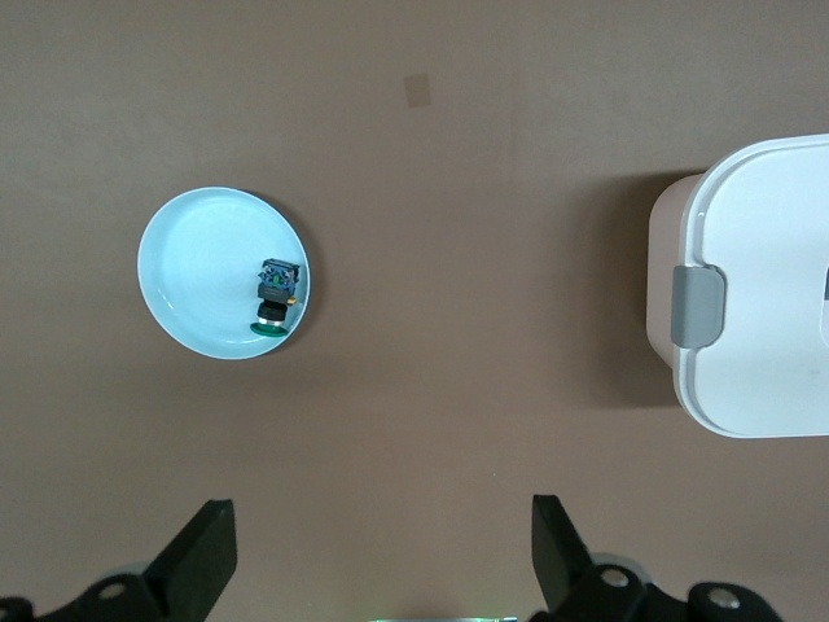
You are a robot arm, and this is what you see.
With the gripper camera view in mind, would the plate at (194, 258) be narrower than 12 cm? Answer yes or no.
no
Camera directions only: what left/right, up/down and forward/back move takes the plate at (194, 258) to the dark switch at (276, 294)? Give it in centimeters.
9.8 cm right; 4.1 cm down; 2.9 cm back
